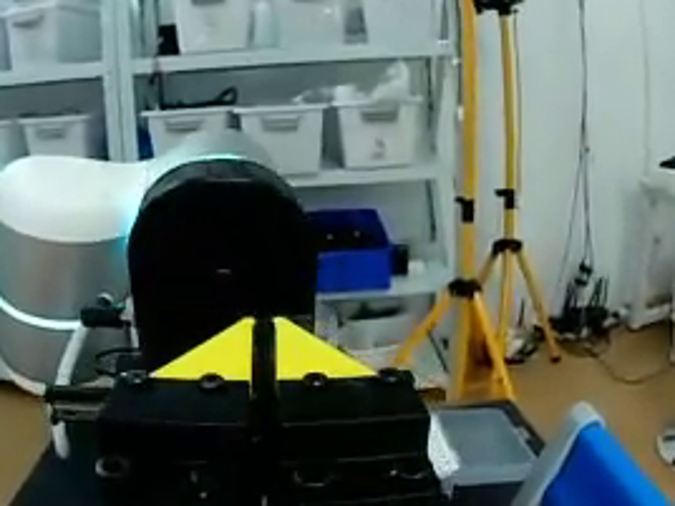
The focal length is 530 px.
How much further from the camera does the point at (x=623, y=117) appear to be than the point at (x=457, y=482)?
1.8 meters
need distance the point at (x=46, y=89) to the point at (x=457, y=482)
2.2 meters
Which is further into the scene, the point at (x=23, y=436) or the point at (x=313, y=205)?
the point at (x=313, y=205)
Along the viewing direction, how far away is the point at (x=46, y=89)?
2.0 meters
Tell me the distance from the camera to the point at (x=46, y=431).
1.8 meters
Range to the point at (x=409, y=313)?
2.3 meters
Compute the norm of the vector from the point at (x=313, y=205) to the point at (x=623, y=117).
1.6 meters
